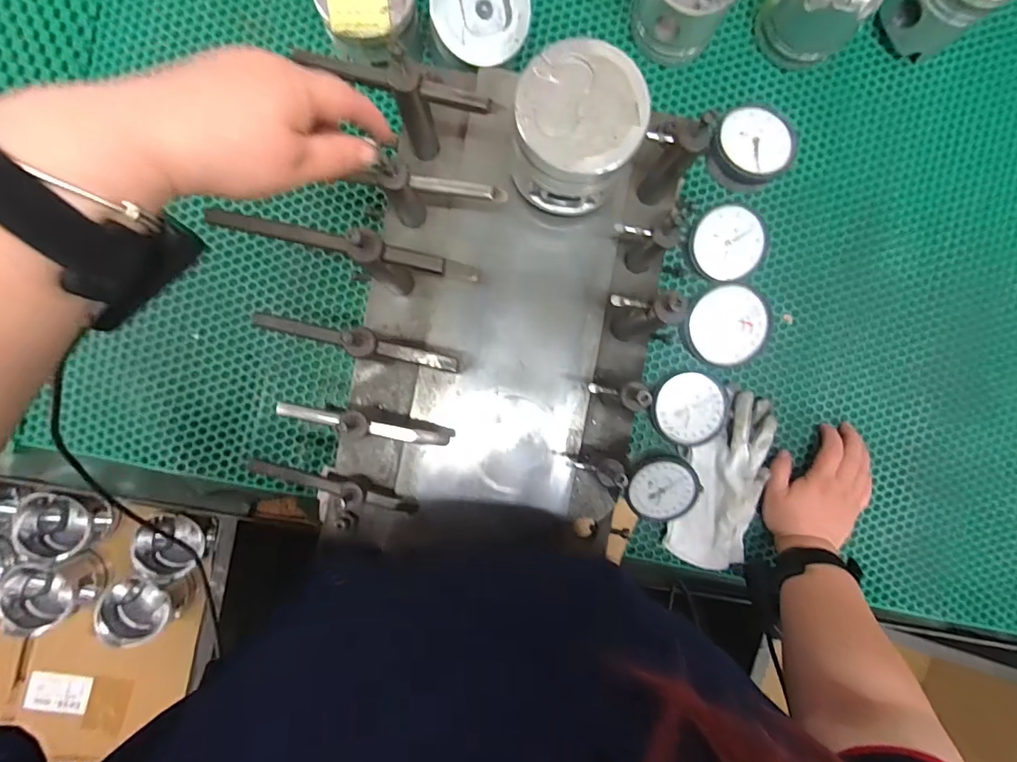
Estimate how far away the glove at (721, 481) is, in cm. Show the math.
Edges: (749, 391), (696, 567)
True size: about 20.8 cm
Size in pixels = sqrt((749 - 696)^2 + (567 - 391)^2) = 184 px
Focal length: about 460 px
Depth = focal length * true size / size in pixels = 460 * 20.8 / 184 = 52.0 cm
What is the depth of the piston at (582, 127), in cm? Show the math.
Edges: (582, 38), (582, 215)
True size: about 13.5 cm
Size in pixels = 215 - 38 = 177 px
Depth = focal length * true size / size in pixels = 460 * 13.5 / 177 = 35.1 cm
